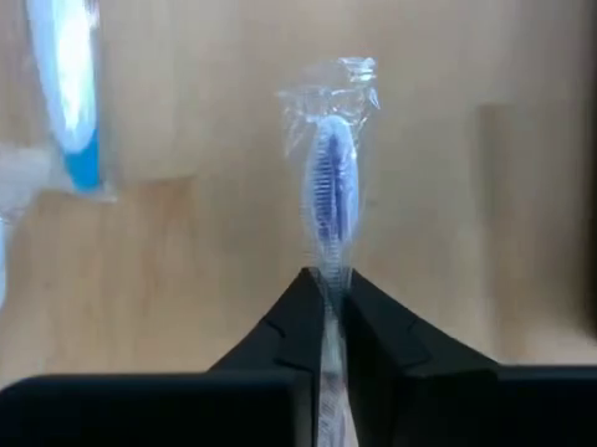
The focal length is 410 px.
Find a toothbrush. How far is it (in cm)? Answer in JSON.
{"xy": [67, 112], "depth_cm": 11.6}
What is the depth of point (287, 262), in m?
0.13
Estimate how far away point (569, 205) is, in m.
0.13
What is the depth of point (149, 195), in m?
0.12
